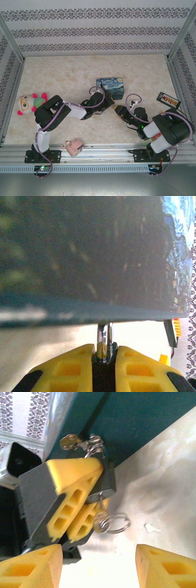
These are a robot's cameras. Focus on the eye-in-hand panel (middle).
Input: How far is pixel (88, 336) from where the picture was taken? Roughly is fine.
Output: 14 cm
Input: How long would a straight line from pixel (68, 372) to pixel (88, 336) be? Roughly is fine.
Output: 7 cm
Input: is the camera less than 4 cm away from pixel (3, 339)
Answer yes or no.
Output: no
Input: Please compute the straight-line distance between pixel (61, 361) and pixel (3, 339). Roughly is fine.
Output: 4 cm
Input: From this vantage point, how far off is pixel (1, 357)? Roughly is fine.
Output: 8 cm
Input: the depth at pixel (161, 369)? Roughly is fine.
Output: 6 cm
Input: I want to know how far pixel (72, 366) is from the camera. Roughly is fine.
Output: 7 cm
